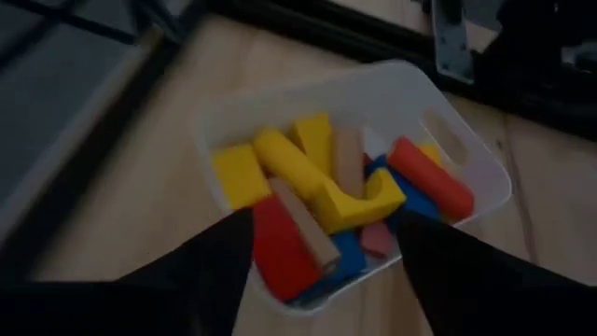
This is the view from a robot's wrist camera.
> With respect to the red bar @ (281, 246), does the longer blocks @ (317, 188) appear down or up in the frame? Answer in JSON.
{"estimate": "up"}
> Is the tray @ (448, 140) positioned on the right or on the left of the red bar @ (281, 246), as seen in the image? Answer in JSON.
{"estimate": "right"}
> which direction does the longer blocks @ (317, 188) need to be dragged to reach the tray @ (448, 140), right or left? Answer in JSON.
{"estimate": "right"}
